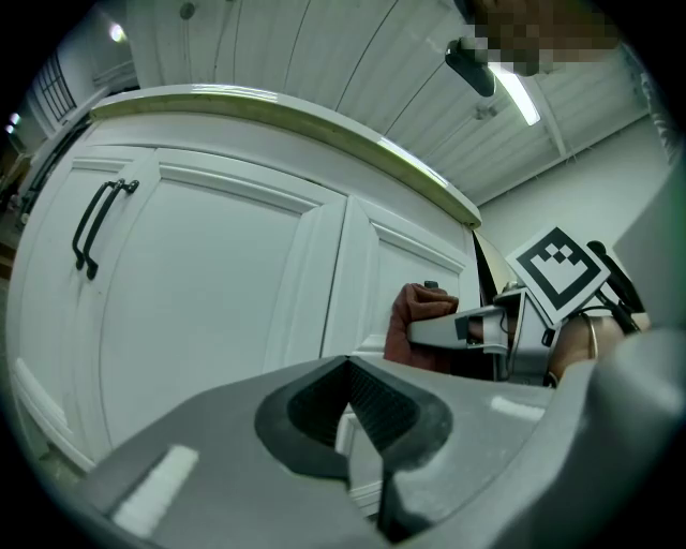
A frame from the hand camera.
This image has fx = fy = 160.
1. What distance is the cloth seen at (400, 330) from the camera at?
Around 16.9 cm.
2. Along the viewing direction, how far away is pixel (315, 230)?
Around 17.8 cm.
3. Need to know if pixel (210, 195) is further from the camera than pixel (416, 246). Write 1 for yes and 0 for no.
0
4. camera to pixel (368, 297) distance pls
Around 18.4 cm.
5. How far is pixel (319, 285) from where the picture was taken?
Around 16.6 cm.
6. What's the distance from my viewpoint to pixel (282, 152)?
Around 18.5 cm.
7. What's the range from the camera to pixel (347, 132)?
Around 20.2 cm.
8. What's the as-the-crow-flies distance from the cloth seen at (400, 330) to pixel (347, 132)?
Around 29.0 cm.
